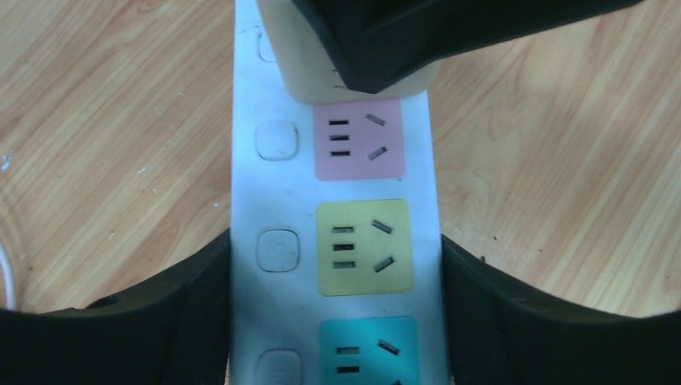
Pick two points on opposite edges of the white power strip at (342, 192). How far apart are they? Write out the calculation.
Physical size ≈ 7.4 cm
Endpoints: (232, 192), (435, 192)
Size in the image = 435 - 232 = 203 px
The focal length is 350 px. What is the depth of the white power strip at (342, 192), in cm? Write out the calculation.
Depth = focal length × physical size / size in the image = 350 × 7.4 / 203 = 12.8 cm
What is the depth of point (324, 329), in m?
0.116
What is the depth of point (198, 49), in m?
0.175
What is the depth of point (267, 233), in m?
0.122
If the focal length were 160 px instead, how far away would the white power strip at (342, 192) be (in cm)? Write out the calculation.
Depth = focal length × physical size / size in the image = 160 × 7.4 / 203 = 5.8 cm
